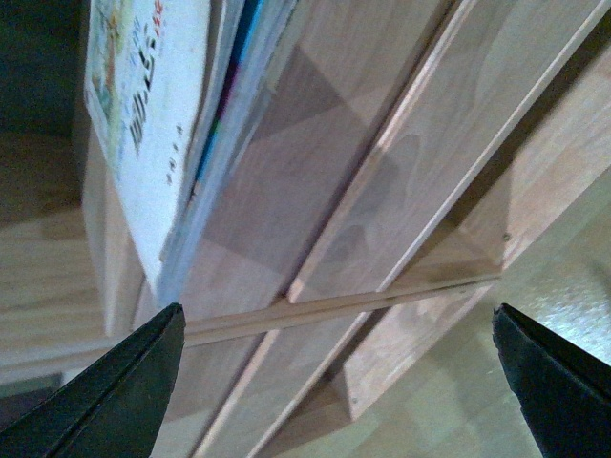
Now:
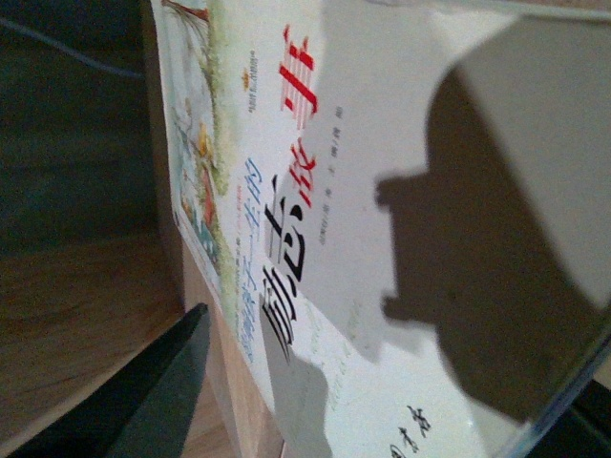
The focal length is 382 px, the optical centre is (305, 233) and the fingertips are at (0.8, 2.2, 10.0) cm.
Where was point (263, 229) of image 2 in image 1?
[137, 66]
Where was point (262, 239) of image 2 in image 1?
[136, 73]
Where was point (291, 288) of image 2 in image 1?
[145, 99]
